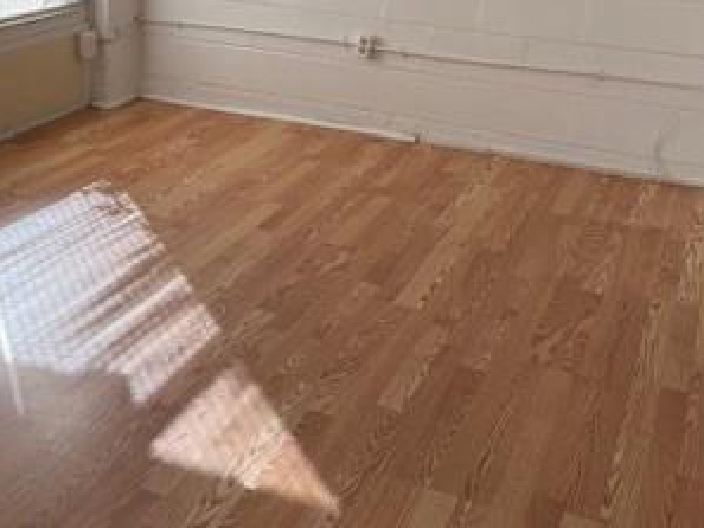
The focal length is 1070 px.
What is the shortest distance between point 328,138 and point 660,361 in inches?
86.7

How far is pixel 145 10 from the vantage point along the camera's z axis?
5158 millimetres

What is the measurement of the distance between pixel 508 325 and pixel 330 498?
3.45ft

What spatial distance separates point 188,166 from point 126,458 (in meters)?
2.14

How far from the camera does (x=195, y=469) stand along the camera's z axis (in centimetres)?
236

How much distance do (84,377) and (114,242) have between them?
92 centimetres

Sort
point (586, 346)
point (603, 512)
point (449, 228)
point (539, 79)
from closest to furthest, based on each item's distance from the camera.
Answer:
1. point (603, 512)
2. point (586, 346)
3. point (449, 228)
4. point (539, 79)

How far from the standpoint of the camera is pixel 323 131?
5.00 meters

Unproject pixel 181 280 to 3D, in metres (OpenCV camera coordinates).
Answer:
(-0.53, 0.05, 3.28)

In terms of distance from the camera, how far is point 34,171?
413 centimetres

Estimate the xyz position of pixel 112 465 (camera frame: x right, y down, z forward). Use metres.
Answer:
(-0.52, 0.44, 2.34)

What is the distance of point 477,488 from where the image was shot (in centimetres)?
243

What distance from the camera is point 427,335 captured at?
3.10 metres

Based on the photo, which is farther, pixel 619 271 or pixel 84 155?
pixel 84 155

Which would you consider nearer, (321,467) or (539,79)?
(321,467)

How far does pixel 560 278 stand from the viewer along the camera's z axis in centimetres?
357

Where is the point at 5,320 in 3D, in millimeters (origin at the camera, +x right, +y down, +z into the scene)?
(-963, 162, 2915)

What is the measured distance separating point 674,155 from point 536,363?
1.98 metres

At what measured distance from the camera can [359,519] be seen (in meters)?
2.28

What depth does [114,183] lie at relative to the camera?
4.09m

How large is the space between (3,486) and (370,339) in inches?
45.4

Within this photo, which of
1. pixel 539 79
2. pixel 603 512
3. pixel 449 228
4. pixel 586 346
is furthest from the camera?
pixel 539 79

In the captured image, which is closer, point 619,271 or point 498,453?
point 498,453
